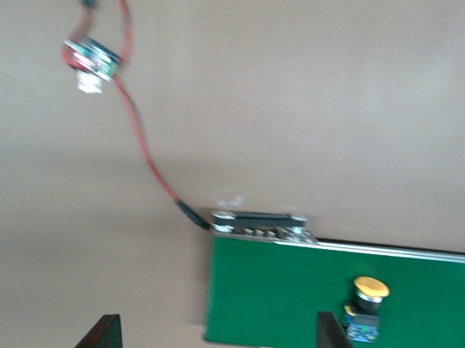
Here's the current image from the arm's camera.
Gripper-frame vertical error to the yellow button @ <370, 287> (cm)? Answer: Down: 7.7 centimeters.
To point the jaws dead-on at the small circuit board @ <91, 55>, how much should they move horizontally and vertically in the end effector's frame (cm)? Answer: Left: 18.5 centimeters, up: 22.1 centimeters.
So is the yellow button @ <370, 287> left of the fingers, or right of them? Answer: Right.
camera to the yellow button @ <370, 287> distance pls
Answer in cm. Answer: 41.7 centimeters.
